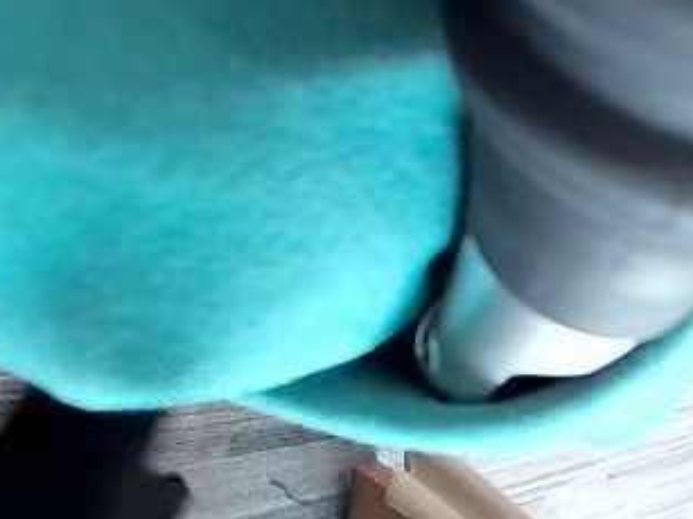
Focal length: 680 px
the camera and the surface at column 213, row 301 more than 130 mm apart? No
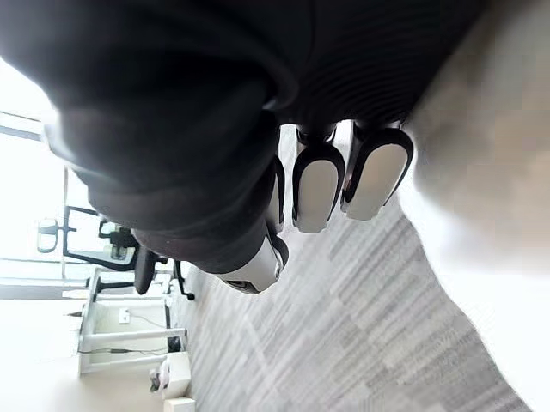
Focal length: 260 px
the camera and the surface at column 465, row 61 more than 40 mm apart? Yes
